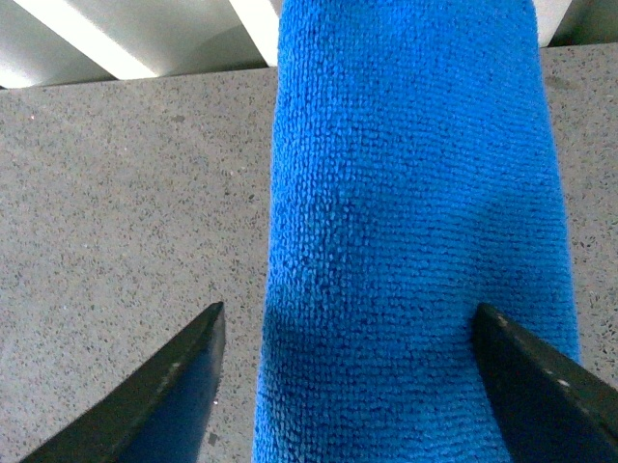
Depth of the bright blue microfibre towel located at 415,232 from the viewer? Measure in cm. approx. 9.7 cm
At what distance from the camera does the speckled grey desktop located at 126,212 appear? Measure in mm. approx. 313 mm
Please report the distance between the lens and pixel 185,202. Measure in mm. approx. 298 mm
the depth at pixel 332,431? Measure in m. approx. 0.085 m
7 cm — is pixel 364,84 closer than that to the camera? no
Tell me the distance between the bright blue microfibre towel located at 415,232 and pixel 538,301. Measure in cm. approx. 4.0 cm
